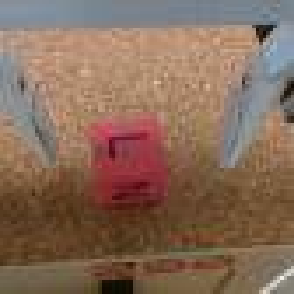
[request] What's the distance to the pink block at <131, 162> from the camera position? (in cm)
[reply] Approximately 17.6 cm
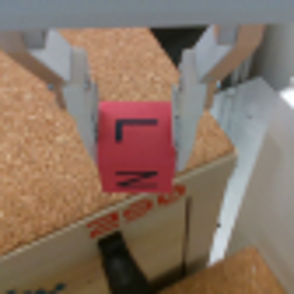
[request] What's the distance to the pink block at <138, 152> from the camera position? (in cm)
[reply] Approximately 18.5 cm
